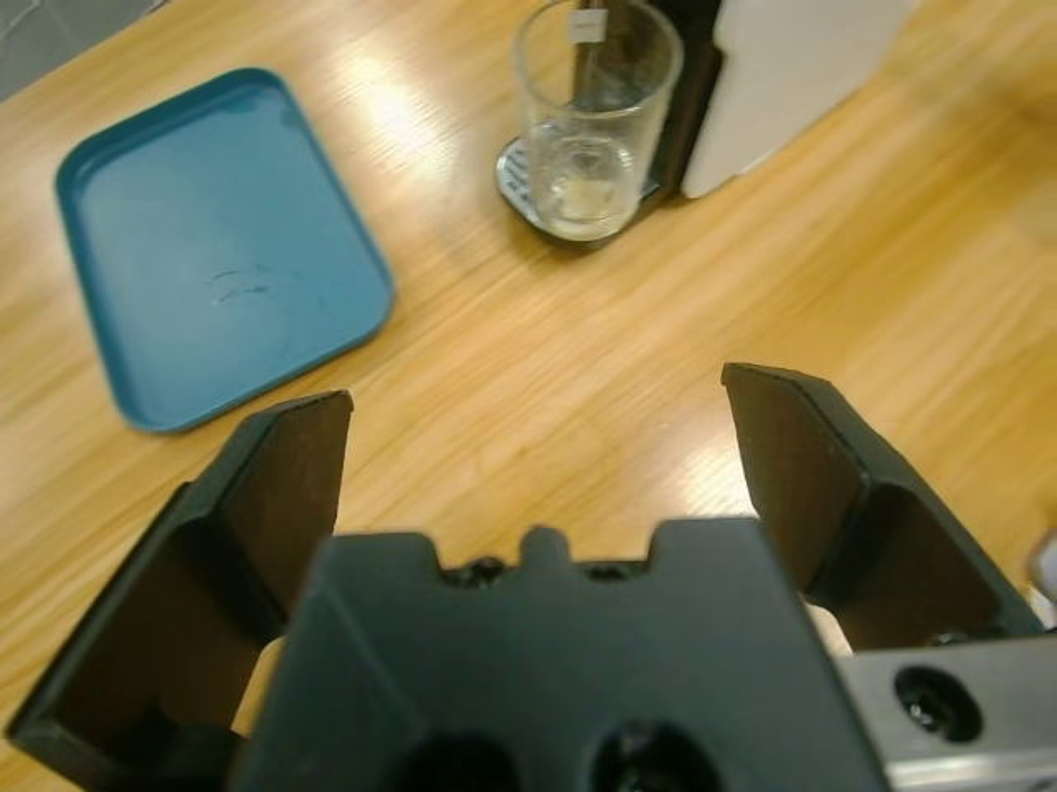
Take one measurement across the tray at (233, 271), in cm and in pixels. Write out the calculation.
True size ~ 17.1 cm
Opposite edges: (88, 308), (340, 183)
Apparent size = sqrt((340 - 88)**2 + (308 - 183)**2) = 281 px
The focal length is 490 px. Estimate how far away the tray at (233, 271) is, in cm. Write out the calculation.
Distance from the camera = focal length * true size / apparent size = 490 * 17.1 / 281 = 29.8 cm
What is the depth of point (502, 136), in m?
0.335
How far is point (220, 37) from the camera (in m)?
0.367
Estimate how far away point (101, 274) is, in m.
0.306
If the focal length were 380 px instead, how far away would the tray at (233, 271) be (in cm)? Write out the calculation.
Distance from the camera = focal length * true size / apparent size = 380 * 17.1 / 281 = 23.1 cm
